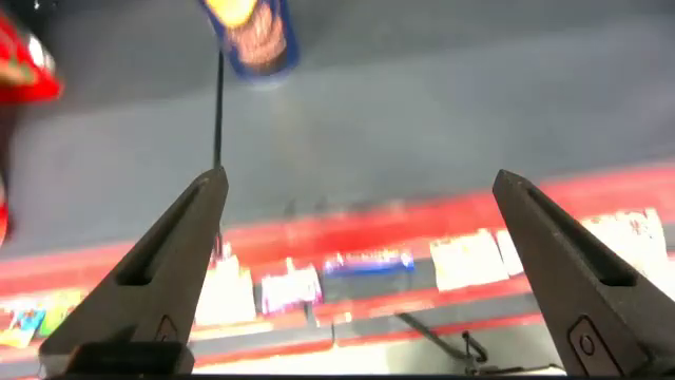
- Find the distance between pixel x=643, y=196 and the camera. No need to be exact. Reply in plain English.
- Pixel x=643, y=196 appears at a camera distance of 10 inches.
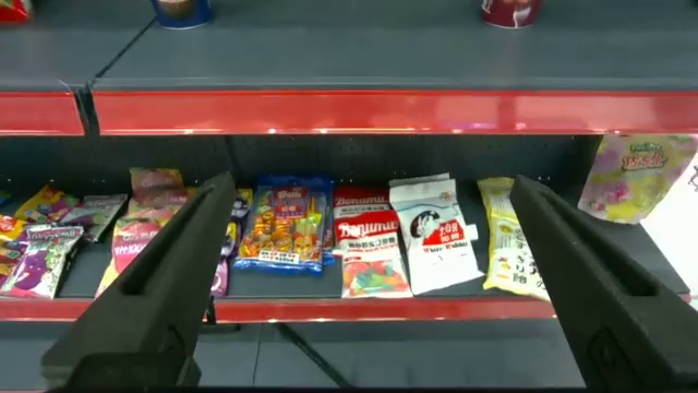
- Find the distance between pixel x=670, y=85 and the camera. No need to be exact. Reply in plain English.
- Pixel x=670, y=85 appears at a camera distance of 13 inches.
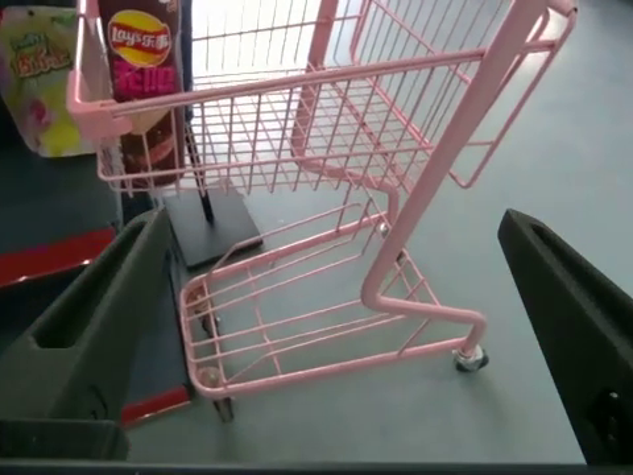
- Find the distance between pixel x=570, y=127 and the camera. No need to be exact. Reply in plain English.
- Pixel x=570, y=127 appears at a camera distance of 63 inches.
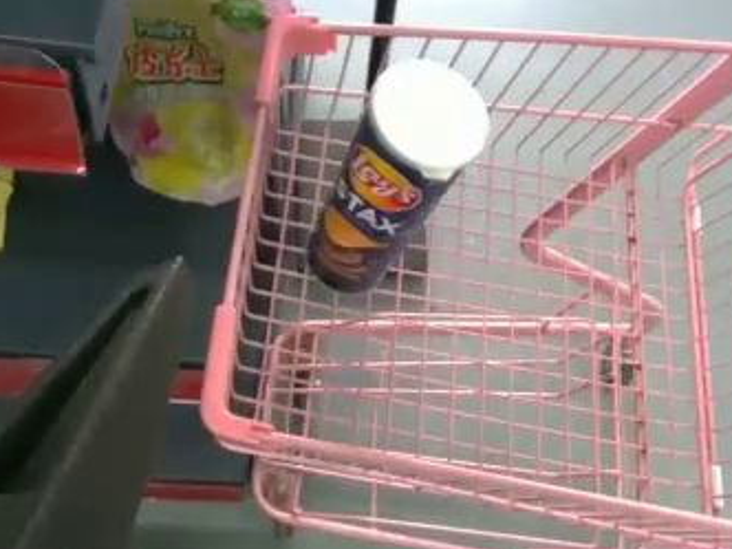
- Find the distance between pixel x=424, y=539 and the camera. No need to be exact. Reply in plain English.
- Pixel x=424, y=539 appears at a camera distance of 42 inches.
